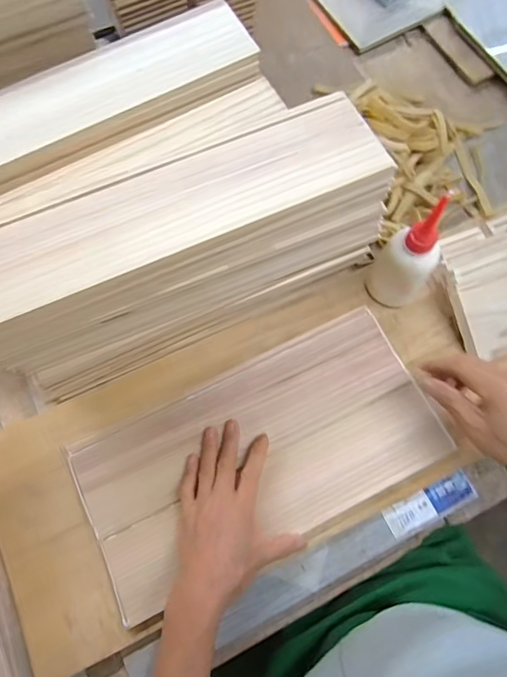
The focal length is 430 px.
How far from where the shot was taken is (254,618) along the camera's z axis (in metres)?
0.433

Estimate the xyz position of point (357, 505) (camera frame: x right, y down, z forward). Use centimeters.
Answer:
(11.1, 17.8, 46.1)

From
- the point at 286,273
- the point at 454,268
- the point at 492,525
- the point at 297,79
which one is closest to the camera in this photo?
the point at 286,273

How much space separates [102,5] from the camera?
66.7 centimetres

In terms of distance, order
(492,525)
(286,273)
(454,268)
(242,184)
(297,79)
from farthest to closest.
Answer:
(492,525), (297,79), (454,268), (286,273), (242,184)

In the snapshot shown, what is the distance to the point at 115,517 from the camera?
455 mm

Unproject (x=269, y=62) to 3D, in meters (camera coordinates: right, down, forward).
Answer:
(0.025, -0.421, 0.661)

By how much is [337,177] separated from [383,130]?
0.224 metres

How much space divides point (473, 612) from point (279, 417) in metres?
0.283

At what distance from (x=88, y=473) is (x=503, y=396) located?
0.414 metres

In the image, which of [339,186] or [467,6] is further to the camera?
[467,6]

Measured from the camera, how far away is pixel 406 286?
0.484m

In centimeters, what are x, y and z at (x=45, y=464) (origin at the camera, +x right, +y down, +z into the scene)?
(-22.5, 13.6, 47.0)

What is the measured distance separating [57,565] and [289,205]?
422 mm

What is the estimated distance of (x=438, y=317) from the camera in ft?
1.727

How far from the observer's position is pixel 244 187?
0.373m

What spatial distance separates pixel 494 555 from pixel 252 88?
1238 millimetres

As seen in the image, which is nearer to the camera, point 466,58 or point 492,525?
point 466,58

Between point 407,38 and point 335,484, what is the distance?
2.304 feet

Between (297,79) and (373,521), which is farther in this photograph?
(297,79)

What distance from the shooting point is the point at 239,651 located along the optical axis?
422 millimetres

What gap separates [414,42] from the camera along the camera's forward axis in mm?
699

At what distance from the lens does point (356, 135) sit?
0.379 metres
